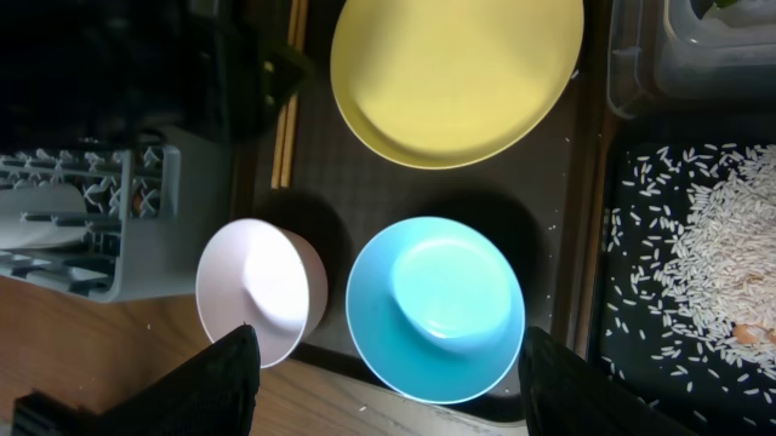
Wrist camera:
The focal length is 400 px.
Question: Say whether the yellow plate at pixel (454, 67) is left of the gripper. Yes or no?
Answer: no

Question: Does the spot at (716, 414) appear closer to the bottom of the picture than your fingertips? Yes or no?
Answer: Yes.

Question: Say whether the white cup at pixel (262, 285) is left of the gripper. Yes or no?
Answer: yes

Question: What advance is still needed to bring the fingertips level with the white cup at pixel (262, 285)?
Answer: It's 23.3 cm.

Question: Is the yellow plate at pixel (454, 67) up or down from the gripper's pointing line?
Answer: It's up.

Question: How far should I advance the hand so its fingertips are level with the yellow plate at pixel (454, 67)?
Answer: Roughly 24.4 cm ahead of the tips.

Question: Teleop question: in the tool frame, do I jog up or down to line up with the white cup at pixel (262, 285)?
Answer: Go down.

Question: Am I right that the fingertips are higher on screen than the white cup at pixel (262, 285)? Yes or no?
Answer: No.

